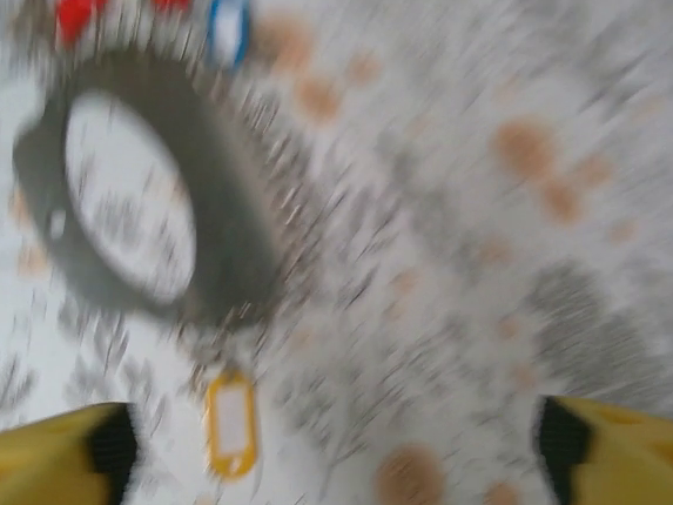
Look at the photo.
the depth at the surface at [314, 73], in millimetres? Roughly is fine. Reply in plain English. In this image, the depth of the surface at [314, 73] is roughly 277 mm.
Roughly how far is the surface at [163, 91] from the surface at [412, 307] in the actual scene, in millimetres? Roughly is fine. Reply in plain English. The distance separating the surface at [163, 91] and the surface at [412, 307] is roughly 183 mm.
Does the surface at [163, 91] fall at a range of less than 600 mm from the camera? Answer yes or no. yes
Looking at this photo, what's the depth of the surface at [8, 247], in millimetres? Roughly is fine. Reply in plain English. The scene depth at the surface at [8, 247] is 212 mm.
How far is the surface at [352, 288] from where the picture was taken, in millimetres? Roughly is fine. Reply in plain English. The z-distance from the camera to the surface at [352, 288] is 253 mm.
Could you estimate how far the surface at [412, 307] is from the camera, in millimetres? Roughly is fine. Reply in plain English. In this image, the depth of the surface at [412, 307] is roughly 260 mm.
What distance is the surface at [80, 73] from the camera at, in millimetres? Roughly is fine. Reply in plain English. The scene depth at the surface at [80, 73] is 239 mm.
